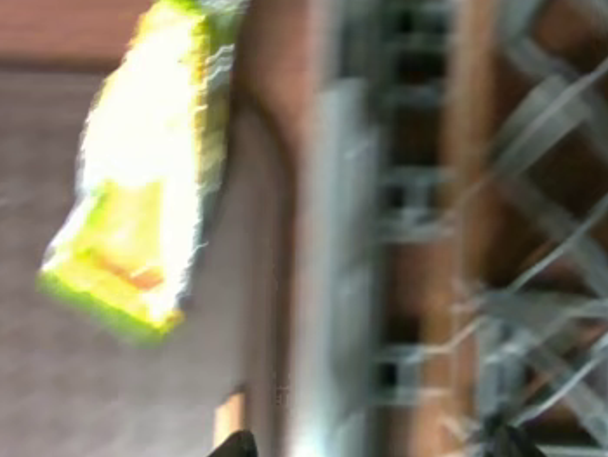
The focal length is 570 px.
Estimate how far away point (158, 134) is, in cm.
20.5
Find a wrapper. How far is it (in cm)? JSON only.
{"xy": [127, 244], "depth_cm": 21.7}
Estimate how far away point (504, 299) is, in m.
0.211
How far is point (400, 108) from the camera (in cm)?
21.7
